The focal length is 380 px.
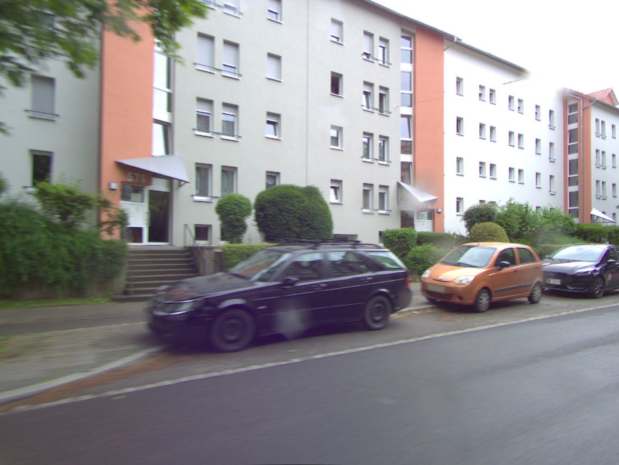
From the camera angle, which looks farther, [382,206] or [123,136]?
[382,206]

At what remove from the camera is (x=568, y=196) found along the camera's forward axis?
34.8 metres

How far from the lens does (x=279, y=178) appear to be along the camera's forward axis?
17.9 metres

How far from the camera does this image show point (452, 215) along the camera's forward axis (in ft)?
85.6

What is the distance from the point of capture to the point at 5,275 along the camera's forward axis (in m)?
9.18

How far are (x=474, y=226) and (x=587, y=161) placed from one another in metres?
22.1

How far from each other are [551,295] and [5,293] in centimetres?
1444

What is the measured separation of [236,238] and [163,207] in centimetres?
594

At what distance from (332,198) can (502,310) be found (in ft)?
40.0

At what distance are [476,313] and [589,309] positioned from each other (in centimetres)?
258

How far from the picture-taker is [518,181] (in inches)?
1199

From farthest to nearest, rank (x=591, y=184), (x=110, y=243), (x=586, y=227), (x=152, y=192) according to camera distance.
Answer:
(x=591, y=184), (x=586, y=227), (x=152, y=192), (x=110, y=243)

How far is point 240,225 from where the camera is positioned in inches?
538

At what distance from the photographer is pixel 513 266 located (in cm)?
933

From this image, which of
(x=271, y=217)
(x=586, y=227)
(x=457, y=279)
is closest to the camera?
(x=457, y=279)

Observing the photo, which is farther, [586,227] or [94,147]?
[586,227]

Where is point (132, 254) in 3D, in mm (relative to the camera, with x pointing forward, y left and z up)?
(12405, 5842, -701)

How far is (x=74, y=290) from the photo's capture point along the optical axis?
1006 centimetres

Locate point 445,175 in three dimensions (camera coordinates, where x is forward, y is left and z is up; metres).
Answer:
(25.79, -9.08, 3.65)

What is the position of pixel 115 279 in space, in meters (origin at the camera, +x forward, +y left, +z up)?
(10.50, 5.44, -1.26)

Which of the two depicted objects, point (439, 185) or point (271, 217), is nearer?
point (271, 217)

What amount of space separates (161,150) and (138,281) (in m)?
6.46

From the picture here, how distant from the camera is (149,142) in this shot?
14523mm
